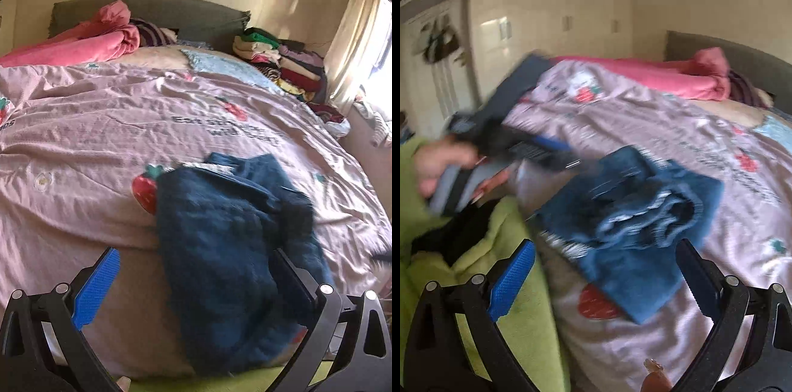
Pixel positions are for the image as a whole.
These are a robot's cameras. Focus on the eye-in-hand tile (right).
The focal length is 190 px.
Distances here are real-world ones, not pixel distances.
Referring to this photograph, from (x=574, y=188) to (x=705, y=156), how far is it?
0.943 feet

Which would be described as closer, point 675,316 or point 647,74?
point 675,316

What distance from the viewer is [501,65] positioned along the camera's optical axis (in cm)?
150.9

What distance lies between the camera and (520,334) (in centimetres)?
14.2

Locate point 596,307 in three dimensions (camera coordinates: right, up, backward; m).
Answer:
(-0.001, -0.122, -0.177)

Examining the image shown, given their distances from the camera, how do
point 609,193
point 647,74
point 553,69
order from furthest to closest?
point 647,74 → point 553,69 → point 609,193

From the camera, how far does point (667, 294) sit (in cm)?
15.8

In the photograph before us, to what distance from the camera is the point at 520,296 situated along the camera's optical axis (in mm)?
172

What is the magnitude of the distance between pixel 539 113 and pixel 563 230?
0.503 m

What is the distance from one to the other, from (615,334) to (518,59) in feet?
7.929

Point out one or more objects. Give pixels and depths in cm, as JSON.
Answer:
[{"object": "pants", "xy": [634, 217], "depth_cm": 18.1}]

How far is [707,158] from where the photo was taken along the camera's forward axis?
1.095ft

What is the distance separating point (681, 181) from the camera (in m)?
0.246

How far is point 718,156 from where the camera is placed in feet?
1.107

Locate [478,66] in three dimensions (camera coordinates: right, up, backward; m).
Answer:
(-1.310, 1.400, -1.343)

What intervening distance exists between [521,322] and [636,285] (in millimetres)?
130

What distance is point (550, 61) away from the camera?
131mm

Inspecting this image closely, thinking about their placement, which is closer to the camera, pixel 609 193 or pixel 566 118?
pixel 609 193
